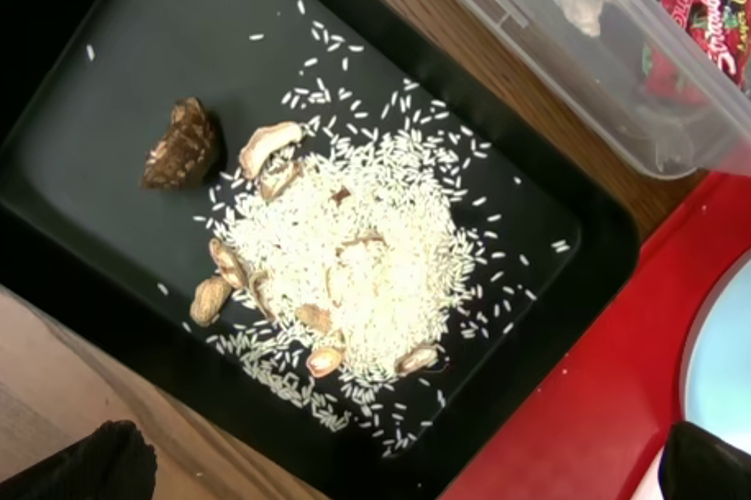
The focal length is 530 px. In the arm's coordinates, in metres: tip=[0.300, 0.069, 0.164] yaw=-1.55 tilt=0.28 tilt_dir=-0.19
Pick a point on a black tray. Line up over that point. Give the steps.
Black tray: at (18, 159)
Where the gripper would land: (384, 270)
Offset right in the picture ≈ -0.171 m
Offset up in the picture ≈ 0.052 m
Picture right, in the arm's axes = (cos(yaw), sin(yaw)) = (cos(-1.55), sin(-1.55)) = (0.021, -1.000)
Picture up, in the arm's axes = (-sin(yaw), cos(yaw)) = (1.000, 0.021)
Move = offset right × picture right + offset up × picture up = -0.171 × (0.021, -1.000) + 0.052 × (1.000, 0.021) = (0.048, 0.172) m
Target = tip + move = (0.300, 0.069) + (0.048, 0.172) = (0.348, 0.241) m
Length of the move = √(0.048² + 0.172²) = 0.179 m
Lined up before the move (within 0.02 m)? 0.179 ≥ 0.02, so no
